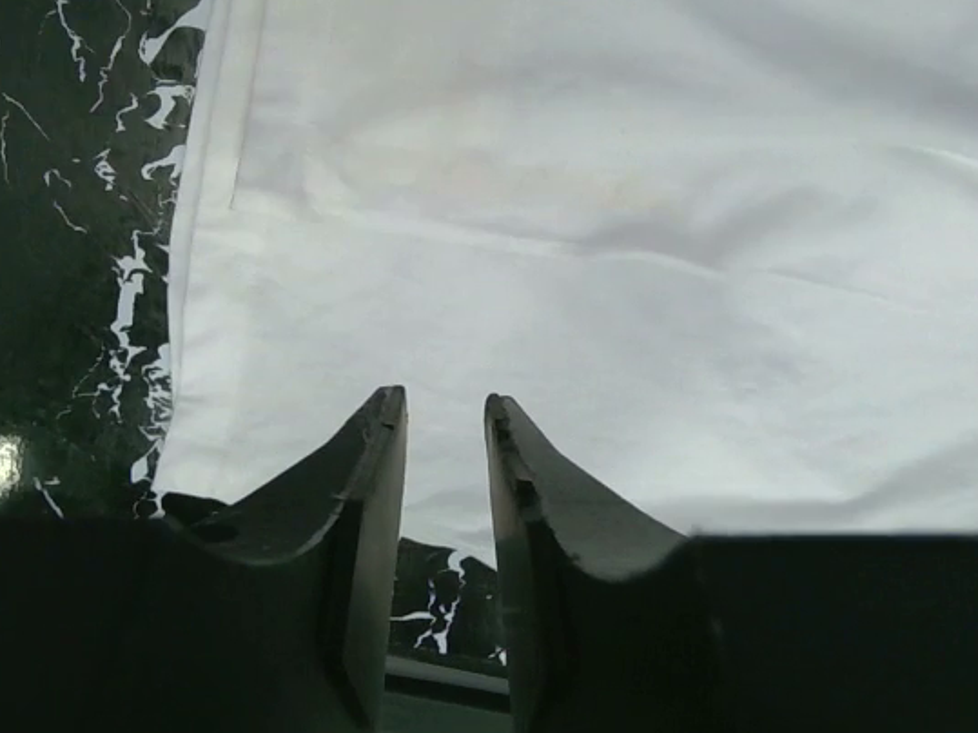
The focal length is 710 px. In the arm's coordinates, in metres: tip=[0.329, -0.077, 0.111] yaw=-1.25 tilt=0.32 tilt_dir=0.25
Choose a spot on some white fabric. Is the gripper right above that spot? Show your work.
White fabric: pixel (655, 156)
Where the gripper would land: (443, 221)
Offset right in the image ≈ 0.066 m
Offset up in the image ≈ 0.023 m
Image right, in the arm's axes = (cos(yaw), sin(yaw)) = (cos(-1.25), sin(-1.25)) = (0.315, -0.949)
Image up, in the arm's axes = (-sin(yaw), cos(yaw)) = (0.949, 0.315)
Move = offset right * image right + offset up * image up = 0.066 * (0.315, -0.949) + 0.023 * (0.949, 0.315) = (0.043, -0.055) m
New position = tip + move = (0.329, -0.077) + (0.043, -0.055) = (0.372, -0.132) m
Length of the move = sqrt(0.043^2 + (-0.055)^2) = 0.070 m
Lined up (within 0.02 m)? 0.070 >= 0.02, so no
